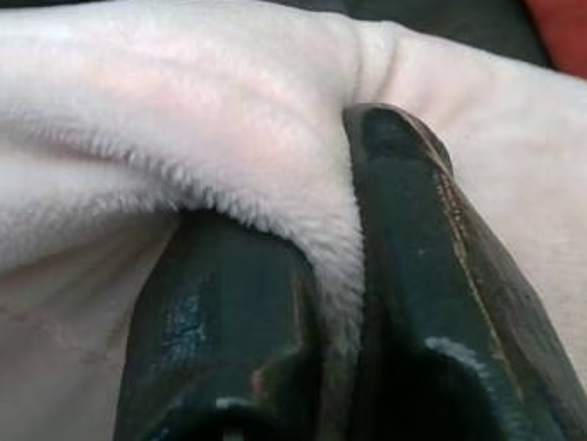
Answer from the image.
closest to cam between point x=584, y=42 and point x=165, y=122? Point x=165, y=122.
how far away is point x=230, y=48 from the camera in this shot 7.6cm.
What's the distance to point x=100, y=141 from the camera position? 6.3cm.
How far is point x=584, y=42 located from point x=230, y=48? 57.5cm.
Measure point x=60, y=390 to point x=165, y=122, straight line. 4.0cm.
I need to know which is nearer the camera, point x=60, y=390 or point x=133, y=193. Point x=133, y=193.
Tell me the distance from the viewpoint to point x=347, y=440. 7.0cm.
